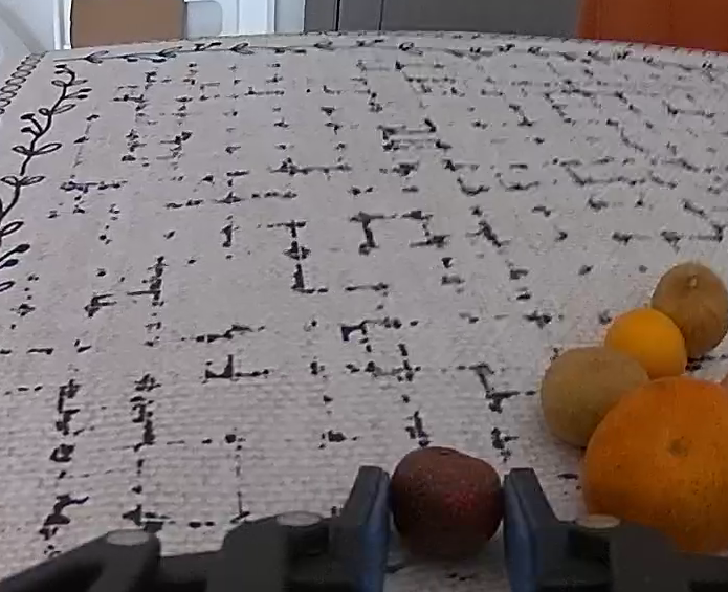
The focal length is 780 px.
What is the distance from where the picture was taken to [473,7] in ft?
5.37

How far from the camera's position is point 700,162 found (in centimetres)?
32.8

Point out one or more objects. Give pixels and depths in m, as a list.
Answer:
- dark red lychee (444,501): 0.143 m
- desk (271,251): 0.251 m

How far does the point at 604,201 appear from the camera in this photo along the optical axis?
0.28 meters

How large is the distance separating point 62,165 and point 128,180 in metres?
0.03

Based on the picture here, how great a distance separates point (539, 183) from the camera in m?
0.30

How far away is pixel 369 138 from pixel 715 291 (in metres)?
0.17

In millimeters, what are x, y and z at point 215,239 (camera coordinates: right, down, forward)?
(-50, -19, 258)

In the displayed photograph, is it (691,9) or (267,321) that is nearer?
(267,321)

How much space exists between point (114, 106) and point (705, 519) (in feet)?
1.01

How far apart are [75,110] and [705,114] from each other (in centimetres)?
31.8

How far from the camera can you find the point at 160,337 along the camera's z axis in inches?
8.37

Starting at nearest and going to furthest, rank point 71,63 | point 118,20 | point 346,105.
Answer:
point 346,105 < point 71,63 < point 118,20

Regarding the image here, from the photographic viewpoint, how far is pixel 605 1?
62.8 centimetres

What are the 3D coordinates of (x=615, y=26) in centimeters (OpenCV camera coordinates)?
(21.9, -24.1, 63.9)

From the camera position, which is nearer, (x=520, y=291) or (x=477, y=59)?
(x=520, y=291)

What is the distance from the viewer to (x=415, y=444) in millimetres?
188

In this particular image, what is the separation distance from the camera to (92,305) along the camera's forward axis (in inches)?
8.85
